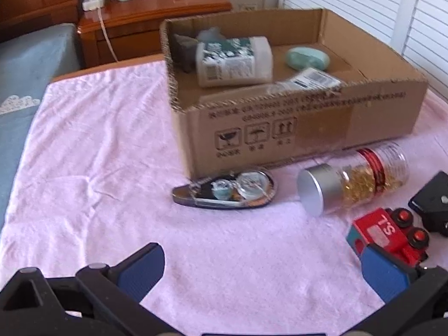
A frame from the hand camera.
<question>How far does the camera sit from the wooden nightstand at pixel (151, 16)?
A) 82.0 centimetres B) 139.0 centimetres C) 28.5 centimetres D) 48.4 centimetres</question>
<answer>A</answer>
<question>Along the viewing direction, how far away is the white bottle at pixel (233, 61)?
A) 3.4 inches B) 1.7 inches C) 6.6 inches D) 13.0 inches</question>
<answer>D</answer>
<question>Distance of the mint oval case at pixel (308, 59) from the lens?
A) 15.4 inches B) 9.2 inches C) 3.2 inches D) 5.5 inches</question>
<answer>A</answer>
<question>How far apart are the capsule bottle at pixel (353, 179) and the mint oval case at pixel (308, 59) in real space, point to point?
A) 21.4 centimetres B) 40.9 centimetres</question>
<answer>A</answer>
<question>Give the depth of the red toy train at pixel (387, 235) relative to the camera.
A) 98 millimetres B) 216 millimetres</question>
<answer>B</answer>
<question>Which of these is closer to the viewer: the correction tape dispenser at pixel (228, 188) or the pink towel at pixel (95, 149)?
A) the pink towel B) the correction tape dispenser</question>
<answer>B</answer>
